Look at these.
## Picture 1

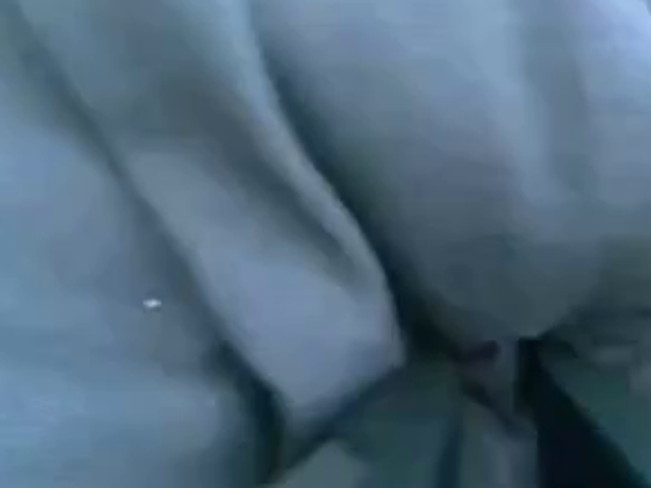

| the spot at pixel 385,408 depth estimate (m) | 0.080 |
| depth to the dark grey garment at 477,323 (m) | 0.094 |
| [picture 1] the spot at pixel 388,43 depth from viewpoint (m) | 0.090 |
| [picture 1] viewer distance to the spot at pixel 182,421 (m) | 0.087 |
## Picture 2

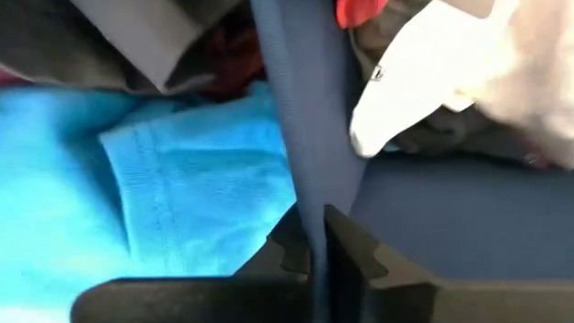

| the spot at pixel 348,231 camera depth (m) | 0.081 |
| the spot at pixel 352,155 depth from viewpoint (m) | 0.159 |
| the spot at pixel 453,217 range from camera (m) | 0.175 |
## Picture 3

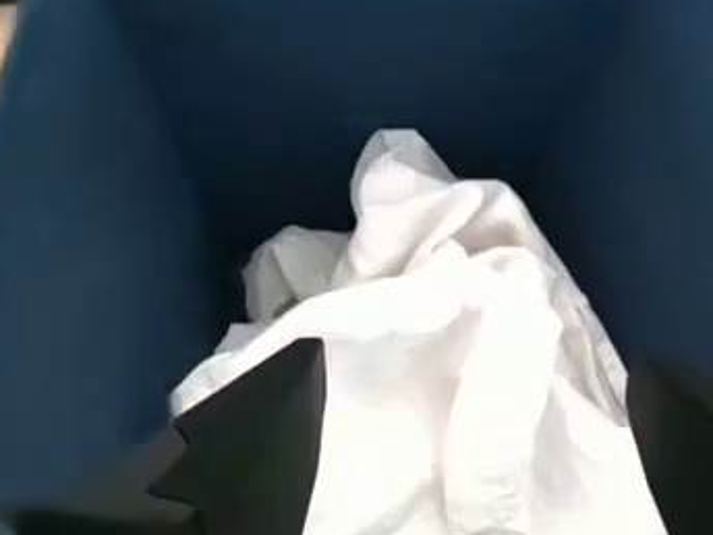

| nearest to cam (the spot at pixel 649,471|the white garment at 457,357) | spot at pixel 649,471 |
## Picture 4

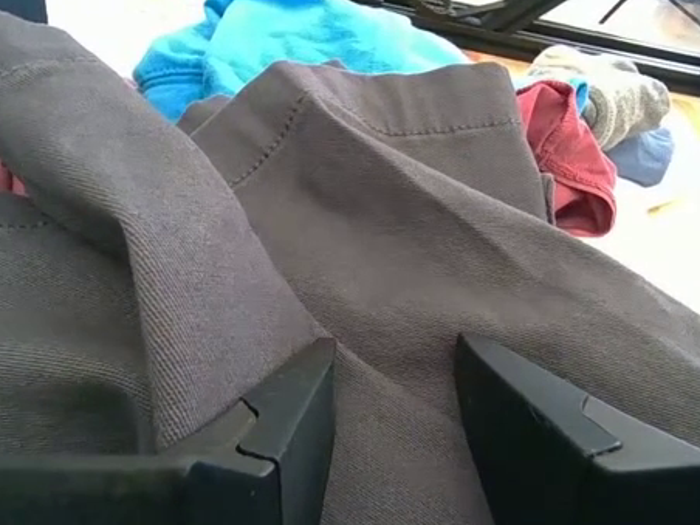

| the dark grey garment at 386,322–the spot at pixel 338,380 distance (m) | 0.016 |
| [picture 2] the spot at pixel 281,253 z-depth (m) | 0.067 |
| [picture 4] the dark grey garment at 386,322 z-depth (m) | 0.109 |
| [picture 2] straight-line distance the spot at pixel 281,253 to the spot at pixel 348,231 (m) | 0.022 |
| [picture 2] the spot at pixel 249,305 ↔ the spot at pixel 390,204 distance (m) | 0.159 |
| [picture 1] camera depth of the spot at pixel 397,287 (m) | 0.097 |
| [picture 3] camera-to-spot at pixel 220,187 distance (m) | 0.400 |
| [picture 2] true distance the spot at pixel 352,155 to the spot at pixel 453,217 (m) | 0.075 |
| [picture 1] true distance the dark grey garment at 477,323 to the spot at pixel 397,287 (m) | 0.012 |
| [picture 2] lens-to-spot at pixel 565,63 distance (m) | 0.147 |
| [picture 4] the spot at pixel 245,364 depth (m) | 0.096 |
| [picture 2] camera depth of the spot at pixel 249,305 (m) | 0.035 |
